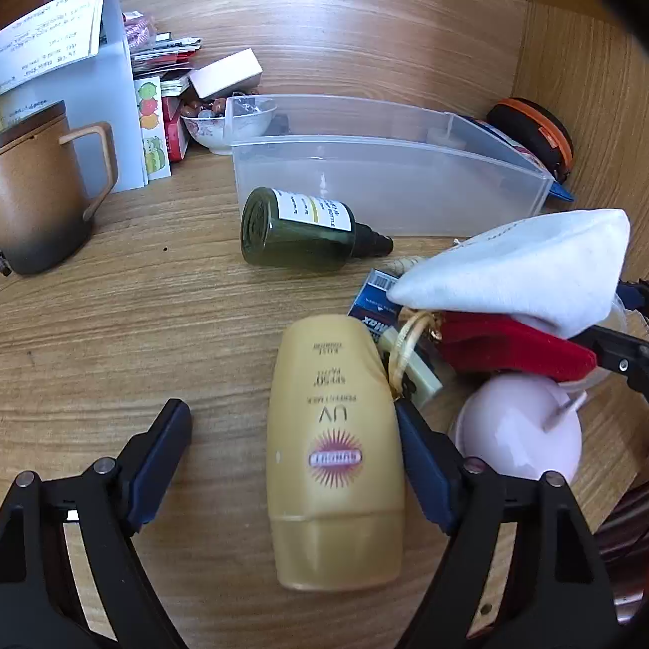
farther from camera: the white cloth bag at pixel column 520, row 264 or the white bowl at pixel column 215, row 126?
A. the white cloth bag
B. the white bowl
B. the white bowl
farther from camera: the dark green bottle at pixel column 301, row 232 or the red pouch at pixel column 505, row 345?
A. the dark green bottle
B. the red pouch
A. the dark green bottle
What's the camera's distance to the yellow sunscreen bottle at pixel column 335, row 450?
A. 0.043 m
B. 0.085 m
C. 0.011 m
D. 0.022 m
B. 0.085 m
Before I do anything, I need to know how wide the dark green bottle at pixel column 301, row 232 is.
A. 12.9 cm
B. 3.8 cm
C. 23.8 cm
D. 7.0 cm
B. 3.8 cm
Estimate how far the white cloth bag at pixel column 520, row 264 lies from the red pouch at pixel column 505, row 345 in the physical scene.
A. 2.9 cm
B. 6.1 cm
A. 2.9 cm
